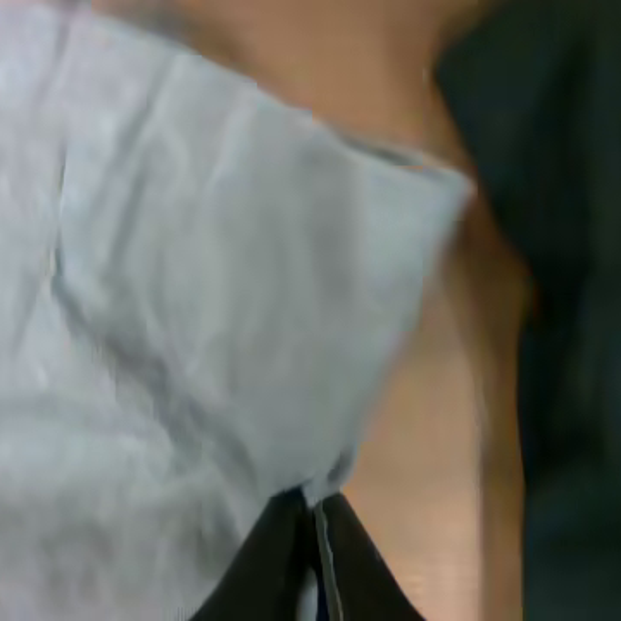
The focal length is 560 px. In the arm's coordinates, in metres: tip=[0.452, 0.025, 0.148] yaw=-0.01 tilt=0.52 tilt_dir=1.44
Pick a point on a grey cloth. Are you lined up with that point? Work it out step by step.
Grey cloth: pixel (83, 330)
Going straight down, the gripper lands at: (284, 418)
Offset right in the picture ≈ -0.089 m
Offset up in the picture ≈ 0.038 m
Picture right, in the arm's axes = (cos(yaw), sin(yaw)) = (cos(-0.01), sin(-0.01)) = (1.000, -0.010)
Picture up, in the arm's axes = (-sin(yaw), cos(yaw)) = (0.010, 1.000)
Move = offset right * picture right + offset up * picture up = -0.089 * (1.000, -0.010) + 0.038 * (0.010, 1.000) = (-0.089, 0.039) m
Goal = tip + move = (0.452, 0.025) + (-0.089, 0.039) = (0.363, 0.064) m
Distance to move = sqrt((-0.089)^2 + 0.039^2) = 0.097 m
Lined up (within 0.02 m)? 0.097 >= 0.02, so no
